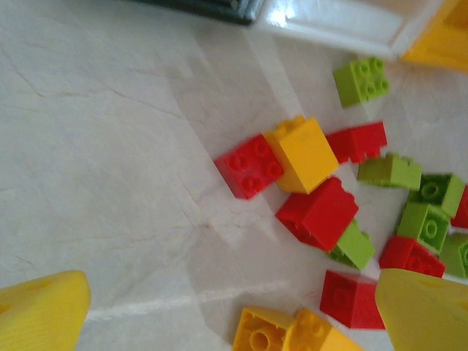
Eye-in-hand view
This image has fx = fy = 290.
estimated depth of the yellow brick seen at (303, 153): 17.9 centimetres.
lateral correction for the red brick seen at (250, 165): Right: 1.2 centimetres.
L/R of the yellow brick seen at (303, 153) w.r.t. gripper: Right.
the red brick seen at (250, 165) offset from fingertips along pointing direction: 9.4 centimetres.
